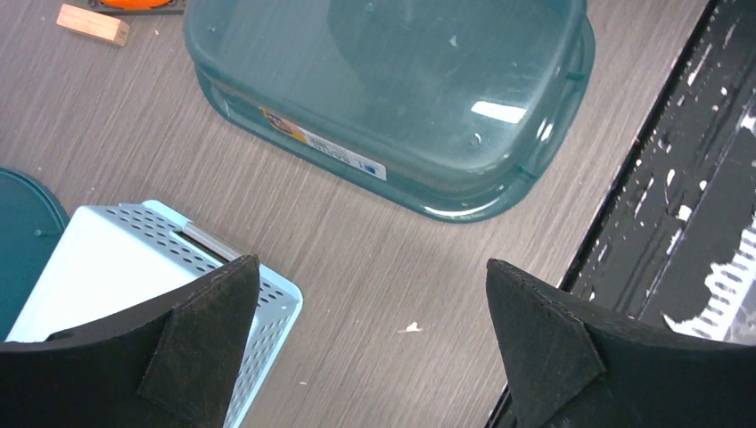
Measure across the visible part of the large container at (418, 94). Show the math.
Physical span: about 35.4 cm
Edges: (217, 111), (576, 111)
Apparent span = 576 - 217 = 359 px
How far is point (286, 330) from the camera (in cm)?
37.7
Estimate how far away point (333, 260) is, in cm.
37.9
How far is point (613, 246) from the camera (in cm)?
34.4
